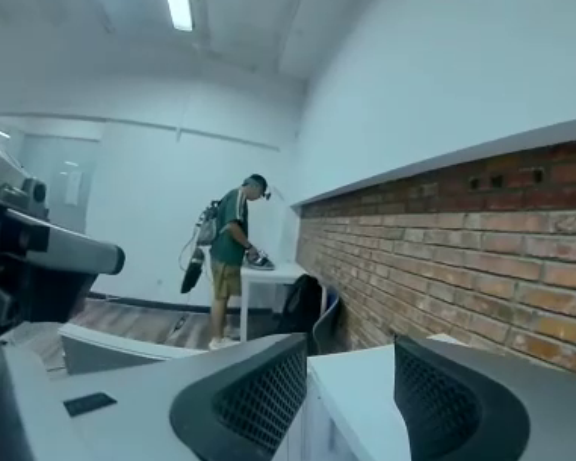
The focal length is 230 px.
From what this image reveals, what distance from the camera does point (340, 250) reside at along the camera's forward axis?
1434 mm

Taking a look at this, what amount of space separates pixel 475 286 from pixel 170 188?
2.93 meters

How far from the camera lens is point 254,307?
9.074 ft

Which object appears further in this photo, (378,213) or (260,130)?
(260,130)

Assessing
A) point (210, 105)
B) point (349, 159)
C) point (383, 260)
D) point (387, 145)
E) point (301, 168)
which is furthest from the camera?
point (210, 105)

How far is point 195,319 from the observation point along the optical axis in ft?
8.48

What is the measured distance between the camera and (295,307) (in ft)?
4.27

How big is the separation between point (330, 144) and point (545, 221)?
1312 mm

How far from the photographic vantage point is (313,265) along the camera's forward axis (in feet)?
6.46

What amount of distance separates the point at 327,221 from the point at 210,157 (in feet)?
5.59

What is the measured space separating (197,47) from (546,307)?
344.0cm

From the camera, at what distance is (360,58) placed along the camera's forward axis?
1.10 m

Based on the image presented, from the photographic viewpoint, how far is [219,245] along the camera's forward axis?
2.08m

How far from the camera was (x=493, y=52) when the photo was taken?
0.30 metres

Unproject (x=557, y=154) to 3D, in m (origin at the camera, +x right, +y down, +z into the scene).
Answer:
(0.578, -0.172, 0.261)

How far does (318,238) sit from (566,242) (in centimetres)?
172.4

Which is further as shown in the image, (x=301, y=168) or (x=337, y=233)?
(x=301, y=168)

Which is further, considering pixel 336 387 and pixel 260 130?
pixel 260 130

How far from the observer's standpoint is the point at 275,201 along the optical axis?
110.11 inches

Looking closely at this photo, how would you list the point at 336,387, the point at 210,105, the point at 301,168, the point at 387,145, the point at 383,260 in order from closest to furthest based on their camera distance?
the point at 336,387, the point at 387,145, the point at 383,260, the point at 301,168, the point at 210,105

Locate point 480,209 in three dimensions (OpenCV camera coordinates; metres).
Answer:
(0.526, -0.057, 0.483)

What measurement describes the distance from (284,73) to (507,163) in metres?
2.96

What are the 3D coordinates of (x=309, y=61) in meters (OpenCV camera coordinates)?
(0.138, -1.967, 2.305)
